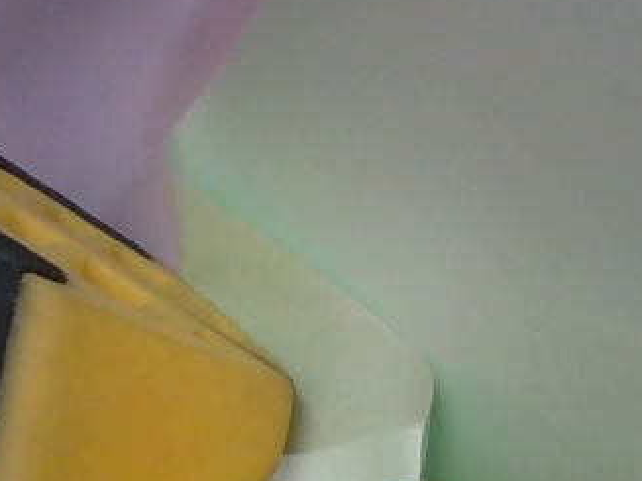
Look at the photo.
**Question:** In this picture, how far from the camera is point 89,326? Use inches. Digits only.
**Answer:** 3.2

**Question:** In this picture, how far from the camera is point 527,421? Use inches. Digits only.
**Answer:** 3.5

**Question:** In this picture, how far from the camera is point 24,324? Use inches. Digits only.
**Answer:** 3.1

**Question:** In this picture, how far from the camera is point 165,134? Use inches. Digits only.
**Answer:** 5.3

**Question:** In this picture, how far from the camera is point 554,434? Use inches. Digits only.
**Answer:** 3.4

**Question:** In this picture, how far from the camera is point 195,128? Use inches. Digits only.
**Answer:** 5.2

